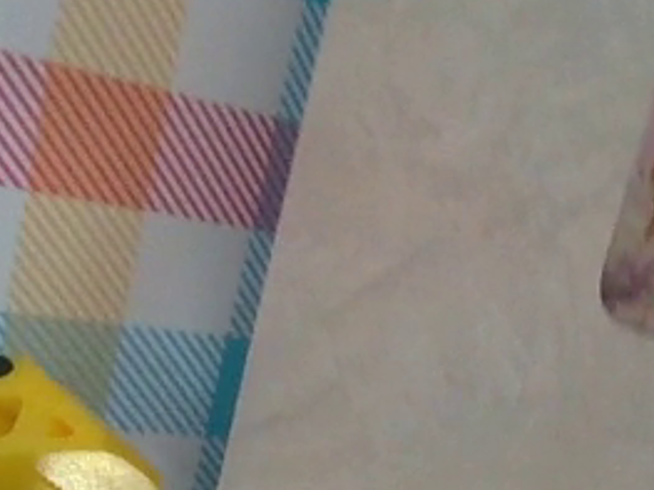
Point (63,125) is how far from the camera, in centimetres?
I'd estimate 68.5 centimetres.

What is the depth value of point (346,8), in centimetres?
The camera is 66.4 centimetres from point (346,8).

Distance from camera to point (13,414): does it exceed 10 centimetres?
Yes.

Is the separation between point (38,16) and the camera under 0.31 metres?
No.

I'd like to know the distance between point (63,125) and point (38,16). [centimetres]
7.1 centimetres

